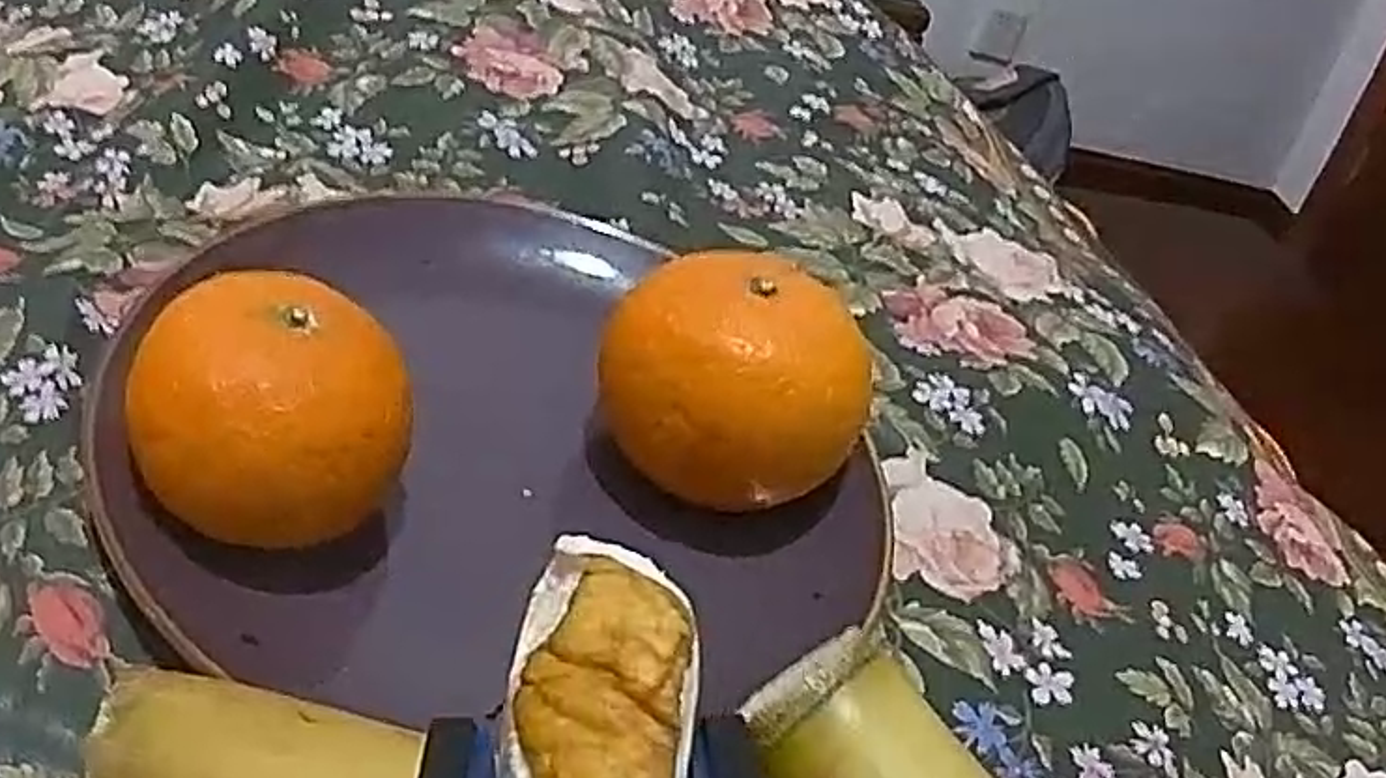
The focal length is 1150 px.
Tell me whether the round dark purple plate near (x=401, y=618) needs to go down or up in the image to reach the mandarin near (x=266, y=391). up
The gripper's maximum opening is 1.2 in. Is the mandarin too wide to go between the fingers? yes
